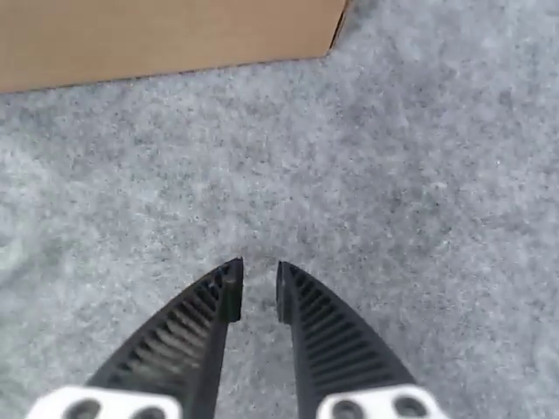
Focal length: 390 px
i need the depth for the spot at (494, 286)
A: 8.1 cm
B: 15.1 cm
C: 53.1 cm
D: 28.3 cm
B
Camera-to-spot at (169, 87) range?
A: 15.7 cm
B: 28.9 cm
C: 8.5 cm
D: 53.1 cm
A
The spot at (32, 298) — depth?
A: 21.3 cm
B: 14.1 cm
B
